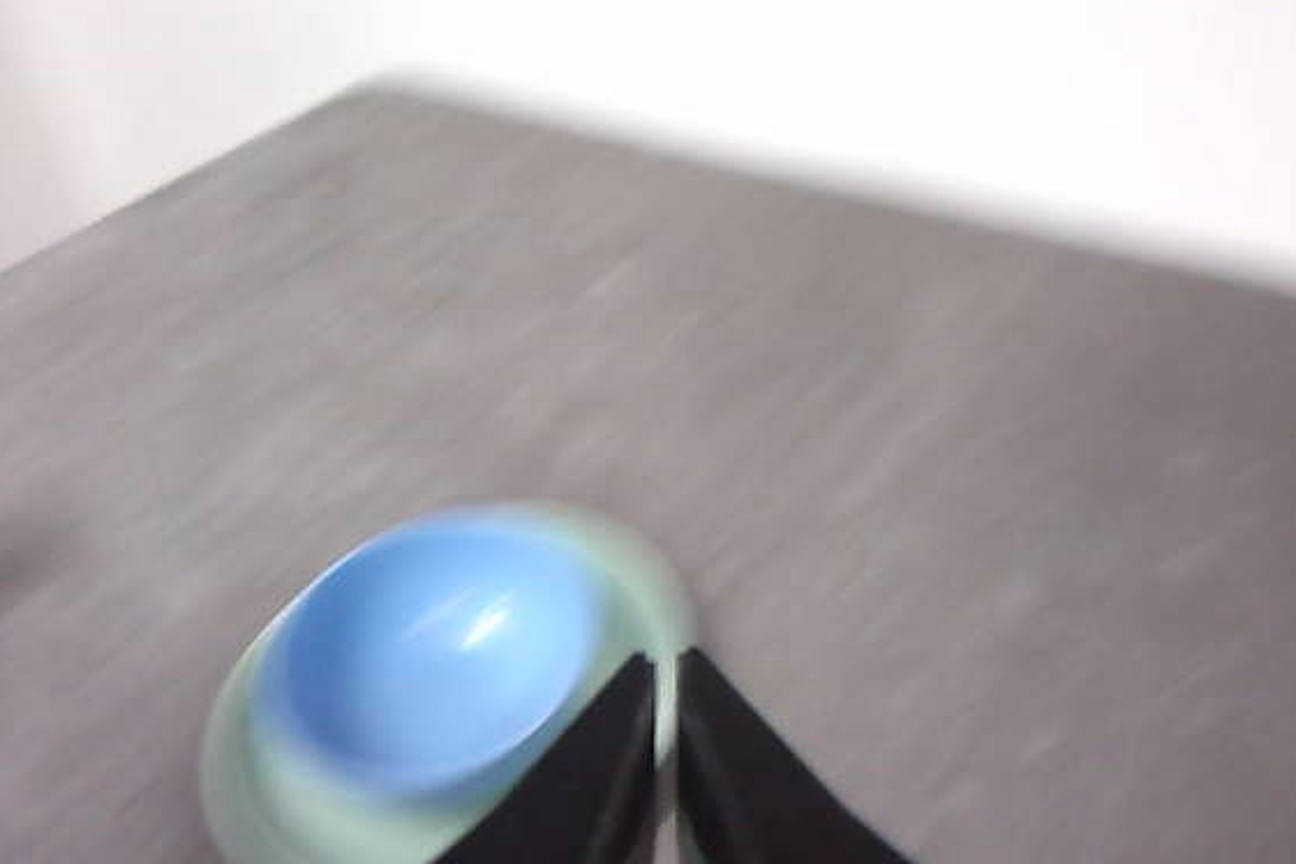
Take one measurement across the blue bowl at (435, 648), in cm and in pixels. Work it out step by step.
Physical size ≈ 13.4 cm
Edges: (317, 766), (549, 534)
Apparent size = sqrt((549 - 317)^2 + (766 - 534)^2) = 328 px
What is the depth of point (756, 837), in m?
0.081
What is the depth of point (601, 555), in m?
0.517
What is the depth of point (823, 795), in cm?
8.8
